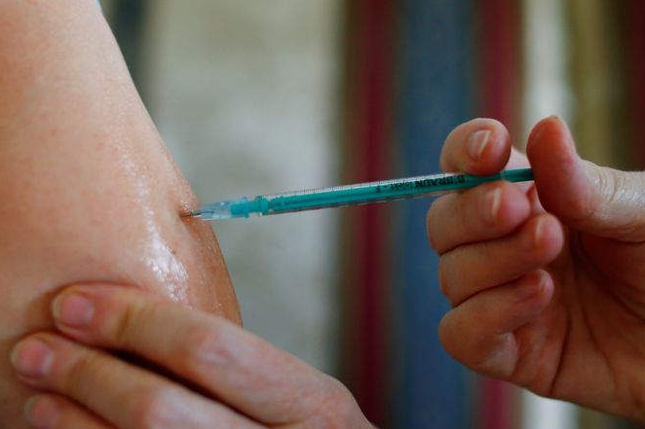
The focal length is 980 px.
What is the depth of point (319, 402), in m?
0.261
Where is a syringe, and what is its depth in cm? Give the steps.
Pixel: (352, 195)
Edge pixels: (182, 215), (530, 174)
Apparent size = √((530 − 182)² + (215 − 174)²) = 350 px
Physical size ≈ 10.5 cm
Distance = focal length × physical size ÷ apparent size = 980 × 10.5 ÷ 350 = 29.4 cm
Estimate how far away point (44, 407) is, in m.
0.245
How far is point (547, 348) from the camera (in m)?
0.373
